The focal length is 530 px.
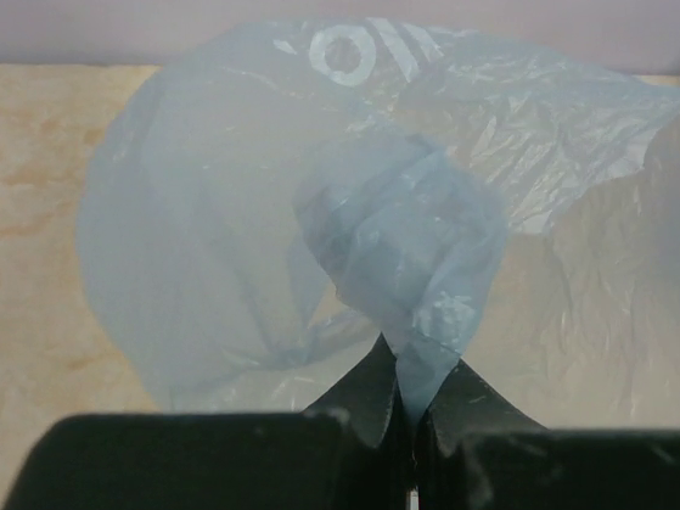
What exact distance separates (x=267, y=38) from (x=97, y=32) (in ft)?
1.154

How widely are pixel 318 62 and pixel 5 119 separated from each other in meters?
0.387

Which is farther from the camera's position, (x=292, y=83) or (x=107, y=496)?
(x=292, y=83)

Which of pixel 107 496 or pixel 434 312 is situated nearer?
pixel 107 496

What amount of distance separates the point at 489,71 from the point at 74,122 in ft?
1.389

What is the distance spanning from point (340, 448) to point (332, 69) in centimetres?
27.0

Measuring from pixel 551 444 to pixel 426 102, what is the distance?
10.73 inches

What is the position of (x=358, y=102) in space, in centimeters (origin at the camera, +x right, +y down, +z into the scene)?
(1.1, -8.2, 28.4)

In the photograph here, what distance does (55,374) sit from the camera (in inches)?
17.31

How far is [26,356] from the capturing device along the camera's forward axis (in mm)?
443

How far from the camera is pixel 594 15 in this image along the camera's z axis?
0.636 m

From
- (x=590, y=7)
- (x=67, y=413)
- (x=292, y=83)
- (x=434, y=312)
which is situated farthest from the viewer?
(x=590, y=7)

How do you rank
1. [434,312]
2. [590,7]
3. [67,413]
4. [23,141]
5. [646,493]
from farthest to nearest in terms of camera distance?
1. [590,7]
2. [23,141]
3. [67,413]
4. [434,312]
5. [646,493]

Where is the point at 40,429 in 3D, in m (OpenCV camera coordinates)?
(-0.220, 0.129, 0.422)

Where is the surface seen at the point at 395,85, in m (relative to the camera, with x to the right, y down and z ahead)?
(0.031, -0.092, 0.285)

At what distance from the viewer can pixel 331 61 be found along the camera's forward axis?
28.1cm

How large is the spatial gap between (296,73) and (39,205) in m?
0.328

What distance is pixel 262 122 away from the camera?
28.0cm

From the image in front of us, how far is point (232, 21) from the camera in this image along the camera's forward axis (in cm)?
56.1

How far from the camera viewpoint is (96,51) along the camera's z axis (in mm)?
568

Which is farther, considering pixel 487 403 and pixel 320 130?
pixel 320 130

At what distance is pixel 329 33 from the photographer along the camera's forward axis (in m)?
0.280

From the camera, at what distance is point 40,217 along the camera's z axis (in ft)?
1.621
